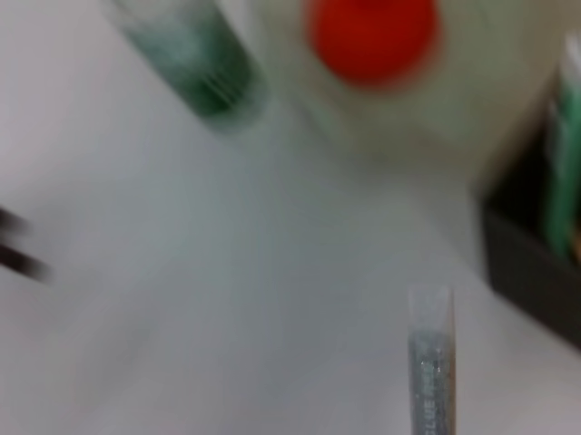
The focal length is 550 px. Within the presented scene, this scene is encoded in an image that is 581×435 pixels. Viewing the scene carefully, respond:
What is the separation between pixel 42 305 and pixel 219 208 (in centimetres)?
16.4

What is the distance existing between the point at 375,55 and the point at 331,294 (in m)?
0.156

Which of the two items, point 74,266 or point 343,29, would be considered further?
point 74,266

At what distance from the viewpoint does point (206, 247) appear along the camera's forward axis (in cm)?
40.8

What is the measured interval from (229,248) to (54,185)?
19.4cm

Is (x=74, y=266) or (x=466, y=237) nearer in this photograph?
(x=466, y=237)

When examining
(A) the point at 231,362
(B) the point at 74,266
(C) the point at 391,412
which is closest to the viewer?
(C) the point at 391,412

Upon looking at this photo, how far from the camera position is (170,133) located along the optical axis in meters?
0.466

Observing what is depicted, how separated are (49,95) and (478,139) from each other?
15.98 inches

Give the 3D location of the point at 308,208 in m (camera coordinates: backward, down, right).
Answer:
(-0.391, -0.007, 0.008)

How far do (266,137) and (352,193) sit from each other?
0.089m

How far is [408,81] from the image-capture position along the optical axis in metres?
0.375

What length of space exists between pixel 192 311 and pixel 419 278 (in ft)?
0.527

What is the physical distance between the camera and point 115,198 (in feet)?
1.504

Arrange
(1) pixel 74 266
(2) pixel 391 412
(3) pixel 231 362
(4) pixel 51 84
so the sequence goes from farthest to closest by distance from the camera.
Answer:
(4) pixel 51 84 > (1) pixel 74 266 > (3) pixel 231 362 > (2) pixel 391 412

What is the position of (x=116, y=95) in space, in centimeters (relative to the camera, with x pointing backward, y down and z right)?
(-50.6, -11.3, -16.5)

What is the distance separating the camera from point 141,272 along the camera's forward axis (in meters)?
0.420

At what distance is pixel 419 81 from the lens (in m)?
0.379

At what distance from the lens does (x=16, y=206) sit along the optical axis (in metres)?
0.496

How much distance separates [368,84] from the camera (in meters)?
0.374

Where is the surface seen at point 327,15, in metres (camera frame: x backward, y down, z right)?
(-0.370, -0.136, 0.020)

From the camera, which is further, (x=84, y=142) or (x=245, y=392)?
(x=84, y=142)

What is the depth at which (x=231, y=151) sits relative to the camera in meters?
0.435
